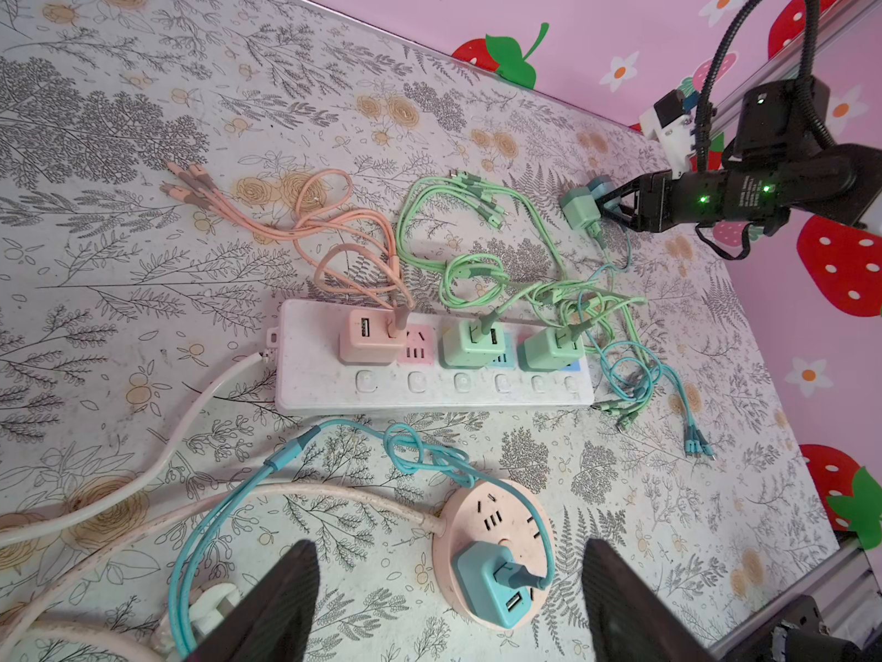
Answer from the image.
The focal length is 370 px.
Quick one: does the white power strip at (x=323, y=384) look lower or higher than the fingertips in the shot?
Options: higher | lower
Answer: higher
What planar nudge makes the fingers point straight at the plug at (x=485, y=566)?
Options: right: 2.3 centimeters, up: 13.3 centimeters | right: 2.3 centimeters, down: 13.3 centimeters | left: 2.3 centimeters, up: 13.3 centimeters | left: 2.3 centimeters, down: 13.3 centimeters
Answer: right: 2.3 centimeters, down: 13.3 centimeters
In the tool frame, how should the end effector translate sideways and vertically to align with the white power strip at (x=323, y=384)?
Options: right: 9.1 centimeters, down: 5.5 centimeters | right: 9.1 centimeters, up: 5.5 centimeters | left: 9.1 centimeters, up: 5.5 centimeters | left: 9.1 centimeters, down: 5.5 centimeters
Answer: left: 9.1 centimeters, down: 5.5 centimeters
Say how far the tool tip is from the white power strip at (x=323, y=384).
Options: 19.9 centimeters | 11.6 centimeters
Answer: 19.9 centimeters
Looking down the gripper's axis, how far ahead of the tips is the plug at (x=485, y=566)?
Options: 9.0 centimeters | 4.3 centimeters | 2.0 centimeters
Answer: 9.0 centimeters
